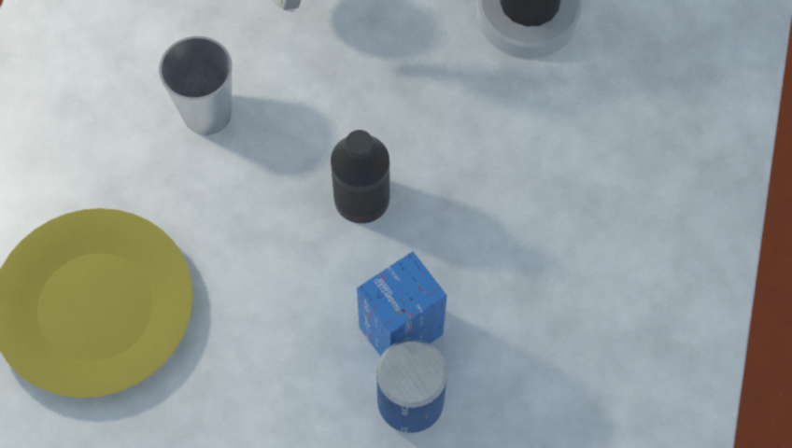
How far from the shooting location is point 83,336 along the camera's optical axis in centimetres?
159.5

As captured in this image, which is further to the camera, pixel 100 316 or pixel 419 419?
pixel 100 316

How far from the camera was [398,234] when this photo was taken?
1.651 meters

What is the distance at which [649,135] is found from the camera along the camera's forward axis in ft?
5.589

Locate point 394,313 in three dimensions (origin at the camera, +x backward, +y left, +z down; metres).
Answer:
(-1.475, 0.001, 0.093)

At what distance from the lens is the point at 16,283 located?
1.609 metres

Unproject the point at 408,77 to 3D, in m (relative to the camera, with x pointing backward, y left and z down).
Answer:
(-1.734, -0.015, -0.180)

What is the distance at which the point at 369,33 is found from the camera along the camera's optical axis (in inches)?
69.27

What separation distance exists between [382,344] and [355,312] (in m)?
0.084

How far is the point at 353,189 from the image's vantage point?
1.569 metres

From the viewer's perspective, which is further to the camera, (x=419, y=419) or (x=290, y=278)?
(x=290, y=278)

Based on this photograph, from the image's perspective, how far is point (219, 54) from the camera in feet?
5.374

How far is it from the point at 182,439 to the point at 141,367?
92 millimetres

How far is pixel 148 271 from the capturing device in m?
1.624

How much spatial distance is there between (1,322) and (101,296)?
0.114 m

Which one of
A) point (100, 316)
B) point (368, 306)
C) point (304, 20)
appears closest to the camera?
point (368, 306)

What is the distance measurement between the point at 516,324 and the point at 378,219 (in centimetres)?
20.4
